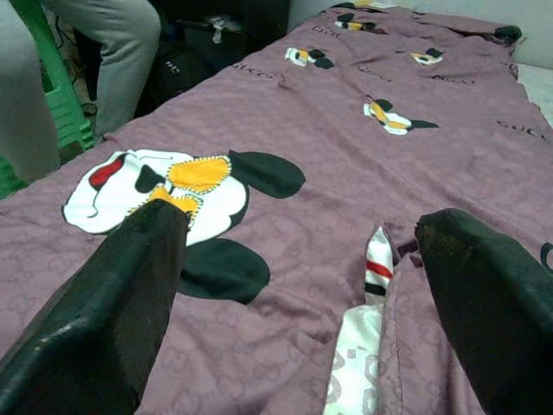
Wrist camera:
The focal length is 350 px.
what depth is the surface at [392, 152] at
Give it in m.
0.484 meters
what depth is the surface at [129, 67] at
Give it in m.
0.959 meters
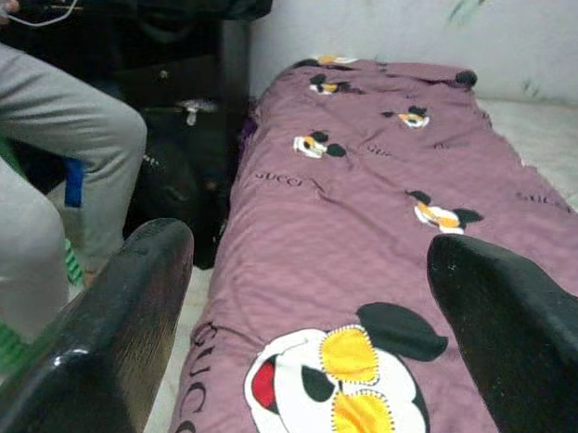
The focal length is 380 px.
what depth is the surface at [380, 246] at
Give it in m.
0.607 meters
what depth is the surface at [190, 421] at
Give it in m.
0.399 meters
